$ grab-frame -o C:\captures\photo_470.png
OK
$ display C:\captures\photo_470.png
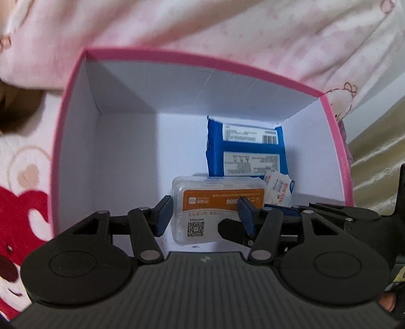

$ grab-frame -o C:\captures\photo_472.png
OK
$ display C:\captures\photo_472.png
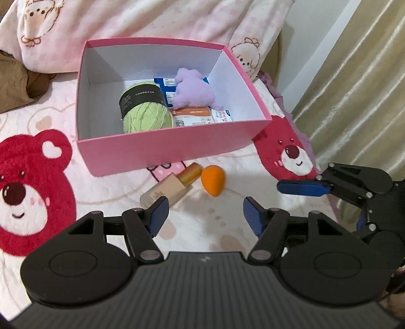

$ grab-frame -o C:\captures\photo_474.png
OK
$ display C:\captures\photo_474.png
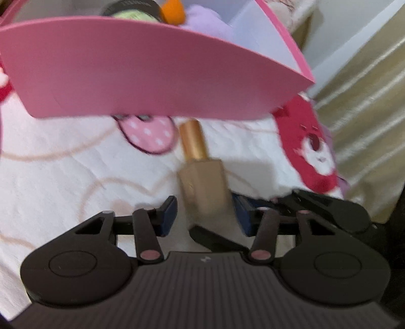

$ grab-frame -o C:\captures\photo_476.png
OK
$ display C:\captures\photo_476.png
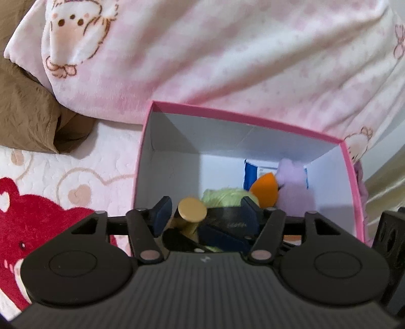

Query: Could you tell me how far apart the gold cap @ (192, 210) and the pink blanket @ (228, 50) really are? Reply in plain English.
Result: From the gold cap @ (192, 210) to the pink blanket @ (228, 50) it is 16.9 centimetres.
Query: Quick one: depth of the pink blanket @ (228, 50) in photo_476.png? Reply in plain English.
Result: Relative to the camera, the pink blanket @ (228, 50) in photo_476.png sits at a depth of 18.0 centimetres.
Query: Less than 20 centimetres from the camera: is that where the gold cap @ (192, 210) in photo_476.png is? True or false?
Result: true
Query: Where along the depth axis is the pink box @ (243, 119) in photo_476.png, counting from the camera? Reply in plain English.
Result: The pink box @ (243, 119) in photo_476.png lies at roughly 20.2 centimetres from the camera.
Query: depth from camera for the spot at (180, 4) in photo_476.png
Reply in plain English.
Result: The spot at (180, 4) in photo_476.png appears at a camera distance of 13.2 centimetres.
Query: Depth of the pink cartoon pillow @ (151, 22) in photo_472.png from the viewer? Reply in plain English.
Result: The estimated depth of the pink cartoon pillow @ (151, 22) in photo_472.png from the camera is 28.7 centimetres.
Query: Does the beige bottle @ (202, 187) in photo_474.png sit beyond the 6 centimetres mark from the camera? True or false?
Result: true
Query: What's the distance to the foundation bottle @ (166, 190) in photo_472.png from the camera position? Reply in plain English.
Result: From the lens, the foundation bottle @ (166, 190) in photo_472.png is about 26.8 centimetres away.
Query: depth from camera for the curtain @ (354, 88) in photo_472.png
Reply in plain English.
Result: The curtain @ (354, 88) in photo_472.png sits 51.7 centimetres from the camera.
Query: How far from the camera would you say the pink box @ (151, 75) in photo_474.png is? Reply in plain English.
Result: Relative to the camera, the pink box @ (151, 75) in photo_474.png sits at a depth of 12.3 centimetres.
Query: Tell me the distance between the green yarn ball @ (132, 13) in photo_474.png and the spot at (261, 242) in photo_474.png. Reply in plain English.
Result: The estimated distance from the spot at (261, 242) in photo_474.png to the green yarn ball @ (132, 13) in photo_474.png is 19.5 centimetres.
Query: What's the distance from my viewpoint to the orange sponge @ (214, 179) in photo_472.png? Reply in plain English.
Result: The camera sees the orange sponge @ (214, 179) in photo_472.png at a depth of 29.8 centimetres.
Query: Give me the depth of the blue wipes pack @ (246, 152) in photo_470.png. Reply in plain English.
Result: Seen from the camera, the blue wipes pack @ (246, 152) in photo_470.png lies at a depth of 25.2 centimetres.
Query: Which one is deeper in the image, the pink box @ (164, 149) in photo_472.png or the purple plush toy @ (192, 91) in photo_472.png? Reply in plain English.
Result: Between the purple plush toy @ (192, 91) in photo_472.png and the pink box @ (164, 149) in photo_472.png, the more distant from the lens is the purple plush toy.
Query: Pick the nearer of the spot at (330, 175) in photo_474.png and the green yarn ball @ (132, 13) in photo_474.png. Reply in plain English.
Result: The spot at (330, 175) in photo_474.png and the green yarn ball @ (132, 13) in photo_474.png differ in depth, and the closer of them is the green yarn ball @ (132, 13) in photo_474.png.
